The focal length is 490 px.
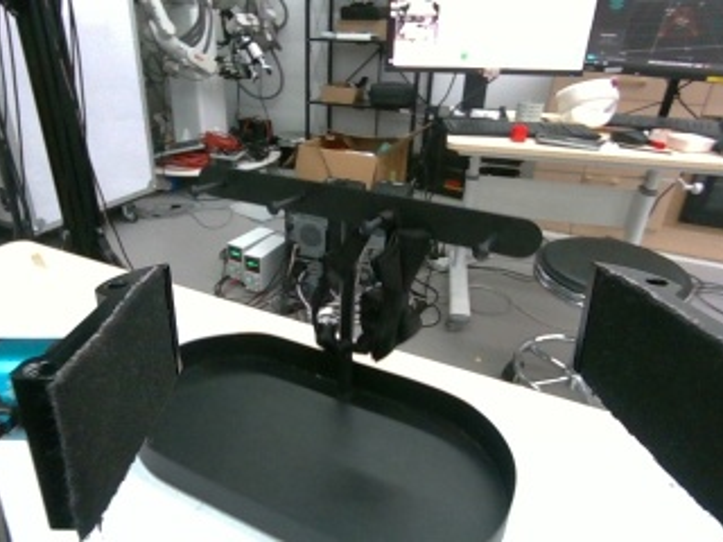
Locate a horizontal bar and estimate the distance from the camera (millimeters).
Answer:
(378,215), 312 millimeters

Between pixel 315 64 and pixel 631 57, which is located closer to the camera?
pixel 631 57

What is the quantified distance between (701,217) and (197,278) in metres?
2.234

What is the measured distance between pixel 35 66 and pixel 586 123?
1.592m

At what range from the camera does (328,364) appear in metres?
0.433

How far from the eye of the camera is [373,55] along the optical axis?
3.221 metres

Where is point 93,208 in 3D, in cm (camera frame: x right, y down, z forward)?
(-79.2, -18.4, 139.1)

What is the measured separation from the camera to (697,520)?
347 mm

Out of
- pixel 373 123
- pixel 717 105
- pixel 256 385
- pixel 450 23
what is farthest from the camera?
pixel 373 123

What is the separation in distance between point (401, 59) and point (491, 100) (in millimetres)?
1381

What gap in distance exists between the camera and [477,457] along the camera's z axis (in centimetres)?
37.9

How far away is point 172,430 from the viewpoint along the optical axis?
379 millimetres

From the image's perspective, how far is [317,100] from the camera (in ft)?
10.269

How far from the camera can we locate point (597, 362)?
3.80 inches

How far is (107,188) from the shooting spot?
7.579ft

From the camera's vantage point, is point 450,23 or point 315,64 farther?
point 315,64

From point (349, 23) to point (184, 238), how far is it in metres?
1.720

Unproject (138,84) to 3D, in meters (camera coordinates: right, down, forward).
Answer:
(-1.091, -0.914, 2.318)
